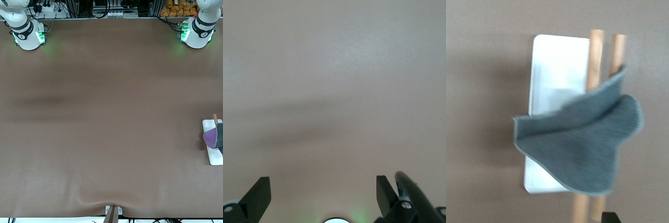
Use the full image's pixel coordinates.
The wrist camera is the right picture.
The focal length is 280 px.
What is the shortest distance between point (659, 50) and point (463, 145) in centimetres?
34.3

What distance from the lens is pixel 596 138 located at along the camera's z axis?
0.317 m

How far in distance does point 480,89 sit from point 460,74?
0.115 feet

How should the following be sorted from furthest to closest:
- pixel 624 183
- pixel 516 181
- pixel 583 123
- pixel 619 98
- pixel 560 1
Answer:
1. pixel 624 183
2. pixel 516 181
3. pixel 560 1
4. pixel 619 98
5. pixel 583 123

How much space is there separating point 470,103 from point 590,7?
0.737 feet

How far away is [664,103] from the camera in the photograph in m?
0.497

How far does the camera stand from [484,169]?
41.5 centimetres

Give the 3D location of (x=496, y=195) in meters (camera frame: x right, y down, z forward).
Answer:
(-0.095, 0.131, 0.428)

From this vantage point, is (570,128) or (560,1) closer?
(570,128)

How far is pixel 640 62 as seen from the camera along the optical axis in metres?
0.467

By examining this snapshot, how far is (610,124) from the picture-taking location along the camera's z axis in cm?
32.2

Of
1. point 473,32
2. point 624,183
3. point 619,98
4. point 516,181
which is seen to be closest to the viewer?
point 619,98

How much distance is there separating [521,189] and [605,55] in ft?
0.807

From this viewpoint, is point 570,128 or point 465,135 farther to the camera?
point 465,135

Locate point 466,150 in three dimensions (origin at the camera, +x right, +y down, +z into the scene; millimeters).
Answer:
(-132, 57, 401)

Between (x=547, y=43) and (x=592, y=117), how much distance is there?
0.147m

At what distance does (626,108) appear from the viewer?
33.5 cm

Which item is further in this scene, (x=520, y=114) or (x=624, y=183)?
(x=624, y=183)

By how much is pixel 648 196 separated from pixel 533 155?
28.5 cm

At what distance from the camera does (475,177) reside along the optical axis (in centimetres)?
41.3

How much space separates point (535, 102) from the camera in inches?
16.50

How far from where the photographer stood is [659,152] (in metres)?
0.514

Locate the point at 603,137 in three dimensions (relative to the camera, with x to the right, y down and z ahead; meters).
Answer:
(0.050, 0.030, 0.321)
